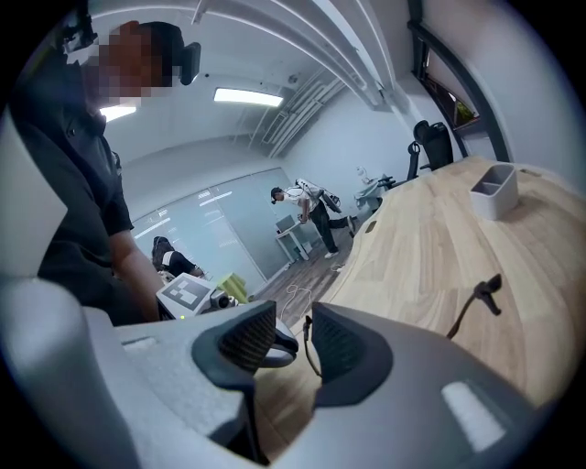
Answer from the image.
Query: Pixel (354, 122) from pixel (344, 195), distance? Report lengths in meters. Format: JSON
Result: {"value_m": 1.70}
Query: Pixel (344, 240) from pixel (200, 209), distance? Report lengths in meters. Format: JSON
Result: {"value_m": 3.00}
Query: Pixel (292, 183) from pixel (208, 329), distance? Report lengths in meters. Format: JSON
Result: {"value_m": 4.21}
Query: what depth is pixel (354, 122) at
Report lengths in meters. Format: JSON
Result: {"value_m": 2.33}
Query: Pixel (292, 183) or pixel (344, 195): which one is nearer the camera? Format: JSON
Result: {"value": "pixel (344, 195)"}
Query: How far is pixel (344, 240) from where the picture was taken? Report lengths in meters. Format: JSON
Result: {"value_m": 2.74}
